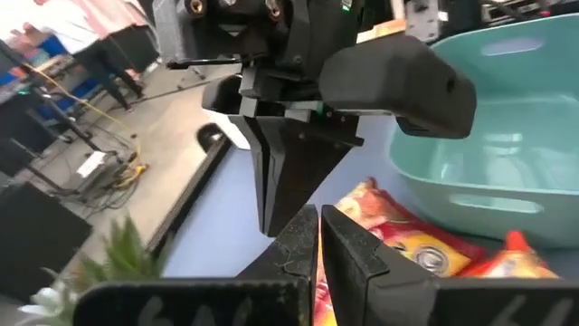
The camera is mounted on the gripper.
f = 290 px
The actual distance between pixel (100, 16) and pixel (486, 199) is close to 5.46 m.
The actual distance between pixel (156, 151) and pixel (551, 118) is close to 2.94 m.
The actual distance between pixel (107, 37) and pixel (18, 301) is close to 3.93 m.
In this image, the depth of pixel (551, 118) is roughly 0.27 m.
